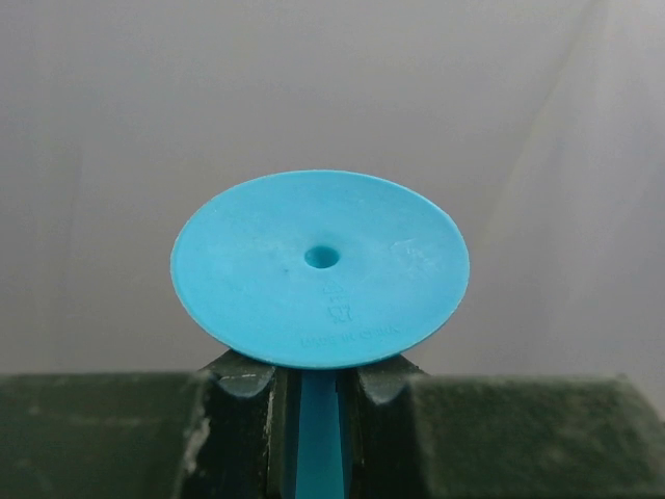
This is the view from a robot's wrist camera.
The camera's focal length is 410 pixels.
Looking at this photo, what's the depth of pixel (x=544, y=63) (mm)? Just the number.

749

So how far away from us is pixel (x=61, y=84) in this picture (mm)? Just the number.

485

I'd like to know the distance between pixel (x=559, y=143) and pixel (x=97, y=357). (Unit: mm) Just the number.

889

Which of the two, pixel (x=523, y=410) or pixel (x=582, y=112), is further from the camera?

pixel (x=582, y=112)

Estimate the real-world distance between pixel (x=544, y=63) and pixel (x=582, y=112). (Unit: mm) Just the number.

121

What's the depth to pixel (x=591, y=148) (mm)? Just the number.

692

